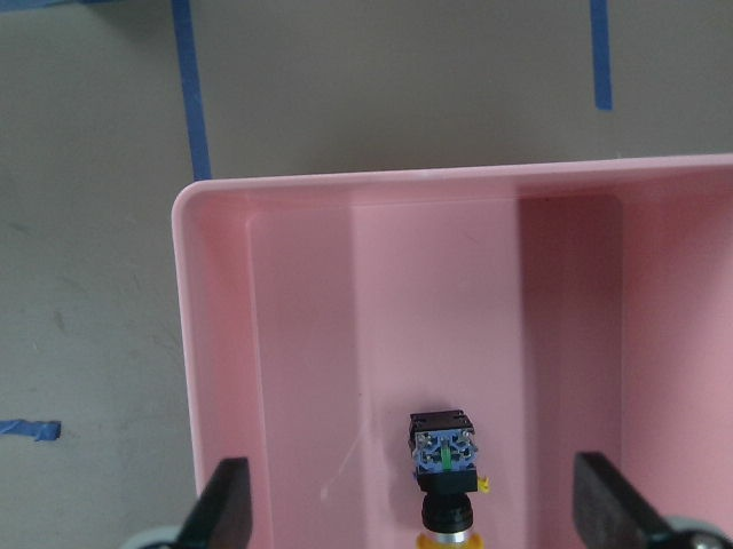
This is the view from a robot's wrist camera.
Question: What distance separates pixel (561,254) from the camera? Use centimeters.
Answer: roughly 30.9 centimeters

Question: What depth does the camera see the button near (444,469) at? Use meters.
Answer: roughly 0.289 meters

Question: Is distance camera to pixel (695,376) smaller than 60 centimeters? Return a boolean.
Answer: true

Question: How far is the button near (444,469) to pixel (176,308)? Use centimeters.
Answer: roughly 17.6 centimeters

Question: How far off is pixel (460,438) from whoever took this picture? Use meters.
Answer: roughly 0.290 meters

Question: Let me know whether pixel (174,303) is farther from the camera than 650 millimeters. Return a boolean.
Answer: false

